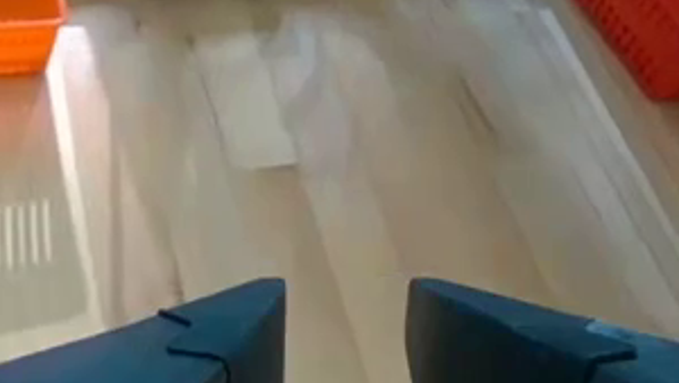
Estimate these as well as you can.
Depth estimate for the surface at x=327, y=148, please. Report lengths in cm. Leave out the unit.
52.3
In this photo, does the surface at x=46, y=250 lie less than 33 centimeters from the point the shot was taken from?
no
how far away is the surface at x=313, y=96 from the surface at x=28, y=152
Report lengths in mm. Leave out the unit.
206
